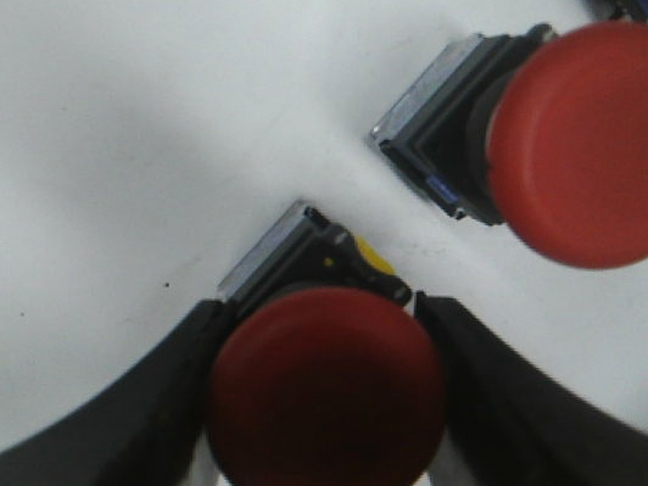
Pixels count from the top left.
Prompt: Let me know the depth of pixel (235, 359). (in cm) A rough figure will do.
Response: ~10 cm

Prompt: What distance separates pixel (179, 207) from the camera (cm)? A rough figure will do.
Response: ~16 cm

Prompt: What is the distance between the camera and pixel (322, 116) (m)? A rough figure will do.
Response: ~0.16 m

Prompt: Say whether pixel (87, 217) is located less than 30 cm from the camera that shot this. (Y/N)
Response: Y

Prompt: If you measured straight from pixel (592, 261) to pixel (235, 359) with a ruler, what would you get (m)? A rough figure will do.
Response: ~0.06 m

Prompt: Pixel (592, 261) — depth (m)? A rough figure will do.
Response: ~0.10 m

